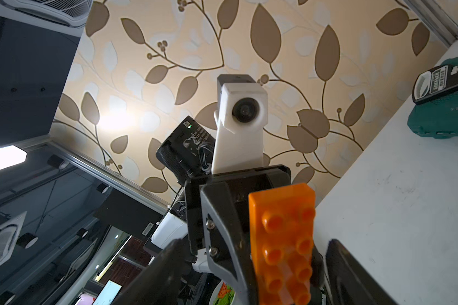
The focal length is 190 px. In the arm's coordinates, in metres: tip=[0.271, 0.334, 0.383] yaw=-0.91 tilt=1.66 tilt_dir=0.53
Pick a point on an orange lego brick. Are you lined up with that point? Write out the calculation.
Orange lego brick: at (281, 207)
Going straight down, the gripper lands at: (265, 257)
Gap right in the image ≈ 0.025 m
Gap up in the image ≈ 0.003 m
Image right, in the arm's axes = (cos(yaw), sin(yaw)) = (cos(-0.91), sin(-0.91)) = (0.614, -0.790)
Image up, in the arm's axes = (-sin(yaw), cos(yaw)) = (0.790, 0.614)
Move = gap right × image right + gap up × image up = 0.025 × (0.614, -0.790) + 0.003 × (0.790, 0.614) = (0.018, -0.018) m
Goal = tip + move = (0.271, 0.334) + (0.018, -0.018) = (0.289, 0.316) m
Distance to move = √(0.018² + (-0.018)²) = 0.025 m
Lined up (within 0.02 m)? 0.025 ≥ 0.02, so no
